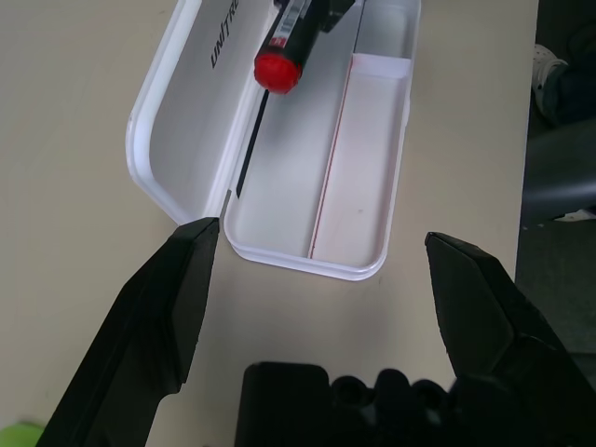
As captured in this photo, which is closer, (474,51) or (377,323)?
(377,323)

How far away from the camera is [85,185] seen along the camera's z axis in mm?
214

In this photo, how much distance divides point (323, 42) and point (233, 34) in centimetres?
7.7

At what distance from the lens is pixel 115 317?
0.248 ft

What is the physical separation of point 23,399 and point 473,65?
30.9cm

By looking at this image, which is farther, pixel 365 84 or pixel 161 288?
pixel 365 84

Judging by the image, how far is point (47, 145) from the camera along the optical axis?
226 millimetres

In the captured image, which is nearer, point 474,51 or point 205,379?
point 205,379

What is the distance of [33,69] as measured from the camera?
25.1cm

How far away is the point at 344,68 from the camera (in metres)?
0.229

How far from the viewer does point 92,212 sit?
0.208 meters

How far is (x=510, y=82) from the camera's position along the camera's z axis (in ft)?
0.733

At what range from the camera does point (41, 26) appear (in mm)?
266

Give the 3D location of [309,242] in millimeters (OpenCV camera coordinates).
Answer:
(7, 9, 192)

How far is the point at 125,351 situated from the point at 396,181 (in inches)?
6.49

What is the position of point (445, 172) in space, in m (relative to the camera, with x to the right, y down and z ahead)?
(0.083, -0.029, 0.205)

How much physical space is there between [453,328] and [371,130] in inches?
5.49

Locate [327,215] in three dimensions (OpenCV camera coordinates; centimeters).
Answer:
(1.6, -0.5, 19.7)

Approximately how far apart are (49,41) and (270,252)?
230 millimetres

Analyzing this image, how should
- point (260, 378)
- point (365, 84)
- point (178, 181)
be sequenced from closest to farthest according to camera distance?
point (260, 378) → point (178, 181) → point (365, 84)

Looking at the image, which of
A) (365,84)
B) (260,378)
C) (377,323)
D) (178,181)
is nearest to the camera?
(260,378)

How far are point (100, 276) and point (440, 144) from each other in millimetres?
202

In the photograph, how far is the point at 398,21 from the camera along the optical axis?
0.241 m
